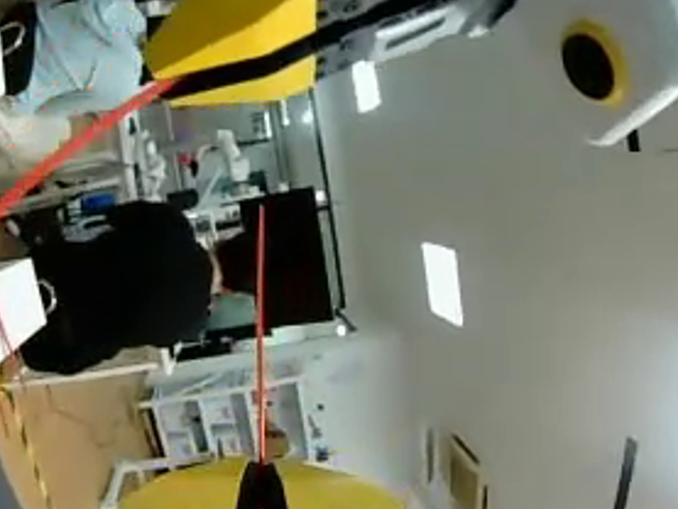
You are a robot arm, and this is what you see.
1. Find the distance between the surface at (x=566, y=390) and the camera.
It's 2527 mm away.
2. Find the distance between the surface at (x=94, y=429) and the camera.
It's 2883 mm away.
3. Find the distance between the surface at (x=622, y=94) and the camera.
It's 139 mm away.
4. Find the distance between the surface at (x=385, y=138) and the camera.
It's 4598 mm away.
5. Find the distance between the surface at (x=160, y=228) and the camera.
It's 1399 mm away.
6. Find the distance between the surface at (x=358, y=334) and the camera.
It's 5296 mm away.
